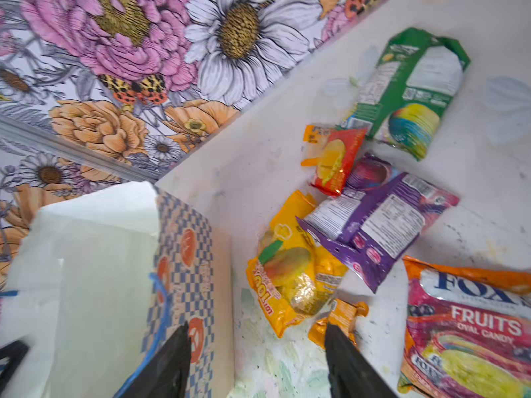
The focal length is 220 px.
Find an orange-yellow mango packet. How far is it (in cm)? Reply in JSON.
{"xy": [294, 272], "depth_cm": 32.3}
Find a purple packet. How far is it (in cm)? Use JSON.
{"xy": [365, 224], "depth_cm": 27.6}
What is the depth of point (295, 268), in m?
0.323
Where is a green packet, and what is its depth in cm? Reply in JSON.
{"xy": [407, 93], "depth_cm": 30.1}
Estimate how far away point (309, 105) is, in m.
0.455
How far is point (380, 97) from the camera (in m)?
0.324
